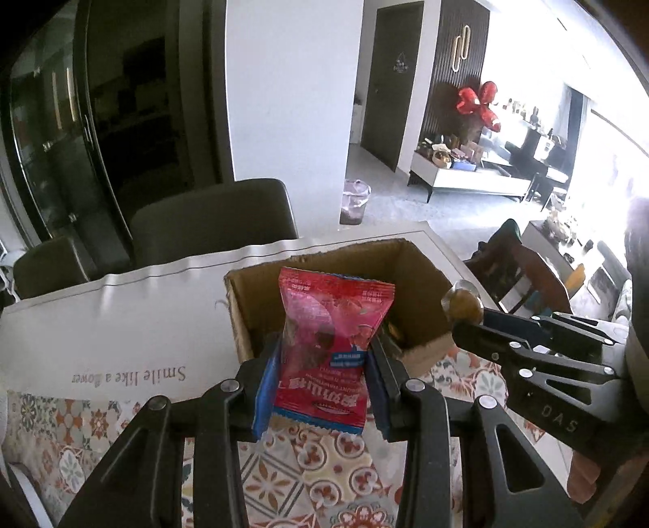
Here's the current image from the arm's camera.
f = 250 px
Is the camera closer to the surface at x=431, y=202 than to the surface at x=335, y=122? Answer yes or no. no
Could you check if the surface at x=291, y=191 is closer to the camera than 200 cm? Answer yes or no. yes
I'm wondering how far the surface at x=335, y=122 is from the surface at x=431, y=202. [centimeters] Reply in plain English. They're about 152.5 cm apart.
